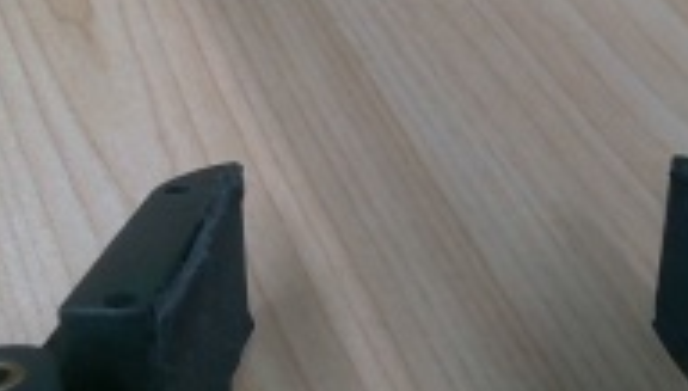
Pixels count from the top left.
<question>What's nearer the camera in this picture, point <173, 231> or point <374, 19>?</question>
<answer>point <173, 231></answer>
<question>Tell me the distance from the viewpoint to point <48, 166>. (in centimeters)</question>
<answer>12.3 centimeters</answer>
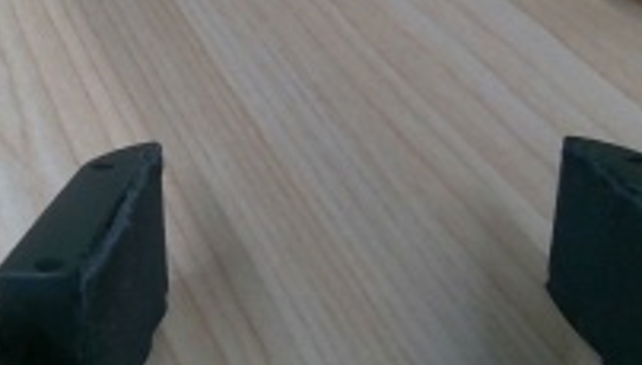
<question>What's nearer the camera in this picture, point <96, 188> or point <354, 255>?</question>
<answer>point <96, 188></answer>
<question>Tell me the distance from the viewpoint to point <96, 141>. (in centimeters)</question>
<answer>12.1 centimeters</answer>
